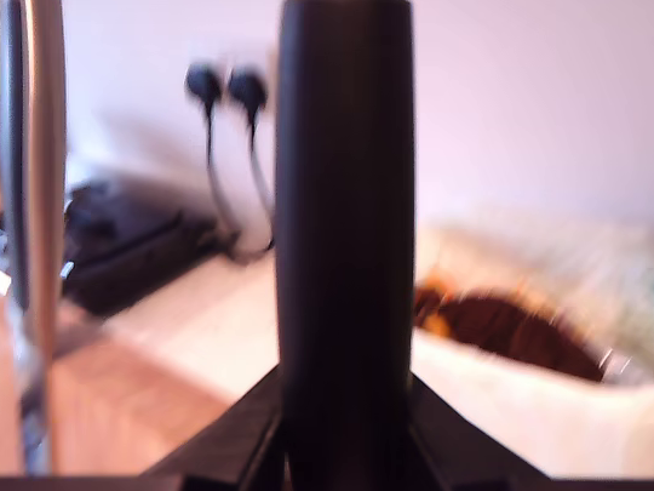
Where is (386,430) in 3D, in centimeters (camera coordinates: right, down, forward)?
(0.9, 2.8, 8.2)

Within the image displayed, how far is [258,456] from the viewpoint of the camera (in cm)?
8.3

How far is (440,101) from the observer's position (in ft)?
1.795

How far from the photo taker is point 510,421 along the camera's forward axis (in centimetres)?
30.5

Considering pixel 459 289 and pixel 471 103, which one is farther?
pixel 471 103

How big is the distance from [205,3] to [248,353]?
41.8 cm

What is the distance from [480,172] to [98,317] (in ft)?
1.578

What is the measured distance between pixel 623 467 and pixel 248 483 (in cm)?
28.3

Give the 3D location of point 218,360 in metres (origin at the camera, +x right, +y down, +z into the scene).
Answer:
(-0.120, 0.127, 0.609)

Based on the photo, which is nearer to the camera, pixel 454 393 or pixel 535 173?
pixel 454 393

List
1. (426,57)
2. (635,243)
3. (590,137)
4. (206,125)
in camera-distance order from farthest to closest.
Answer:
(206,125) → (426,57) → (590,137) → (635,243)

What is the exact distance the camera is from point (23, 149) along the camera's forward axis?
0.192m

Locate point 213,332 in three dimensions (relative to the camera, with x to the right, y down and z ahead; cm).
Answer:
(-13.4, 10.4, 65.4)

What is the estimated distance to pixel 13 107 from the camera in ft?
0.626

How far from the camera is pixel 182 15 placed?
2.294 ft

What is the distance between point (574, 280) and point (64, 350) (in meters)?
0.364

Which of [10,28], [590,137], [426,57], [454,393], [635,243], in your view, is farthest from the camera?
[426,57]

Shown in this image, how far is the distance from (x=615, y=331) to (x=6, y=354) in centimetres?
40.4

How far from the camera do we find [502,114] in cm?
51.5

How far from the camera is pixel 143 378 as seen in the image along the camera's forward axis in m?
0.209

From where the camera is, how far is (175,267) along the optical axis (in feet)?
2.484

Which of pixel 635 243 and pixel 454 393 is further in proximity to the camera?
pixel 635 243

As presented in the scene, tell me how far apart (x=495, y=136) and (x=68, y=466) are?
0.451 m
